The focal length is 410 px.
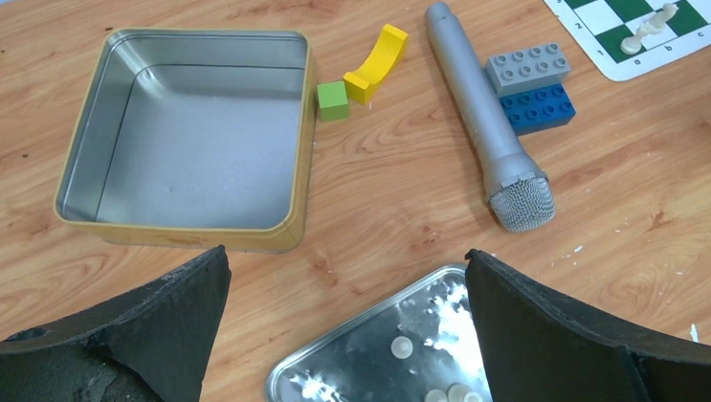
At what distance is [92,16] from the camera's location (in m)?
0.439

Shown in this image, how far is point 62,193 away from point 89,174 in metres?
0.036

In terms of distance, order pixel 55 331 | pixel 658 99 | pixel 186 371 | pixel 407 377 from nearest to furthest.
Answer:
1. pixel 55 331
2. pixel 186 371
3. pixel 407 377
4. pixel 658 99

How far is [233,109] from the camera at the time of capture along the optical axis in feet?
1.286

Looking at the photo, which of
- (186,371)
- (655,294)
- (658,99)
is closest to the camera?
(186,371)

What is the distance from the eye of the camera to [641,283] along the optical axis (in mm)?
327

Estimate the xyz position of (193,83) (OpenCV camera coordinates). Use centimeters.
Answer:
(-15.7, -11.4, 40.2)

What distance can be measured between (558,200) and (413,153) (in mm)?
130

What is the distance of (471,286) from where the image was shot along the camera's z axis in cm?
14.4

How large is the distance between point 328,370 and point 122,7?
16.95 inches

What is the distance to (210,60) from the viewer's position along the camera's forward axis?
0.384m

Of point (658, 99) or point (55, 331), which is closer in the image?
point (55, 331)

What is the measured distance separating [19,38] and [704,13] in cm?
70.6

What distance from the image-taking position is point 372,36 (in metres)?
0.422

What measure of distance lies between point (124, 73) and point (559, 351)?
1.379ft

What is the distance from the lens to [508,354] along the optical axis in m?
0.109

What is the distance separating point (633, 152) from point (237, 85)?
36.9 centimetres

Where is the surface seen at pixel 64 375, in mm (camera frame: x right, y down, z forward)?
(-45, 27, 62)

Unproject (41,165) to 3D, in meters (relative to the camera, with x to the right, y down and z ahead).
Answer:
(-0.291, -0.033, 0.377)

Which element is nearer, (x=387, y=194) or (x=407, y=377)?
(x=407, y=377)

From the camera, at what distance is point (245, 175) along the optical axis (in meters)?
0.366

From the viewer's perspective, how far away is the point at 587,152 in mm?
369

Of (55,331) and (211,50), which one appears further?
(211,50)
